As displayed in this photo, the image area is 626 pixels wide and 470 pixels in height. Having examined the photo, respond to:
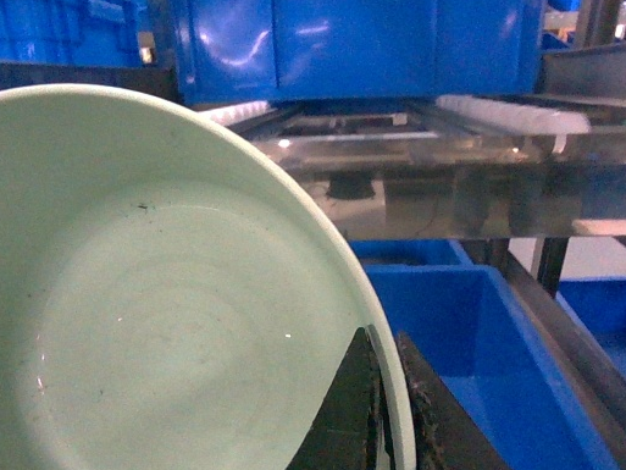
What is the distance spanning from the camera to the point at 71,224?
0.392 feet

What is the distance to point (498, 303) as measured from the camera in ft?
1.970

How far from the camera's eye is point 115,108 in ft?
0.275

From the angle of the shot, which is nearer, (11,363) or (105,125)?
(105,125)

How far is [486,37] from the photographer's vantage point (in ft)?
2.016

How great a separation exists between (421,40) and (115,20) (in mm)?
520

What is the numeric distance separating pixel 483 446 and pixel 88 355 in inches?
3.87

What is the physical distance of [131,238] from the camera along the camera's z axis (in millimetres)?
120

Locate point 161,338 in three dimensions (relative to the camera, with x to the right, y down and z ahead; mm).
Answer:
(-37, 26, 122)

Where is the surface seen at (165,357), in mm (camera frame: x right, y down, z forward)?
(-36, 30, 122)

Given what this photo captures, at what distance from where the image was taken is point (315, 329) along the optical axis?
10.8 cm

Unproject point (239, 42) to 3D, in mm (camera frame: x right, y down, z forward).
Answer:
(-95, -253, 644)

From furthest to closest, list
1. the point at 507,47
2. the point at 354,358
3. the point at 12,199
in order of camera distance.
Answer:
the point at 507,47, the point at 12,199, the point at 354,358

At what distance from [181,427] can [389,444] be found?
2.33 inches

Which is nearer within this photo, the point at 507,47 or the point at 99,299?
the point at 99,299

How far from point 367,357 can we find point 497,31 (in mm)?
639

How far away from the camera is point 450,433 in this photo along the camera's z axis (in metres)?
0.069

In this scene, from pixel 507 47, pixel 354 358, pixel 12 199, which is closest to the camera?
pixel 354 358

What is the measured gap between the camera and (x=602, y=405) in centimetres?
65.0

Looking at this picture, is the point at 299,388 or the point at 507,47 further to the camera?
the point at 507,47

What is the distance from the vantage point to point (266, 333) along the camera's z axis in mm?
117

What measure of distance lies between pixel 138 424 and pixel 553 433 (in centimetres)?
41.7

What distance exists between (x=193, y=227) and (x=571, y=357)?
0.797 m
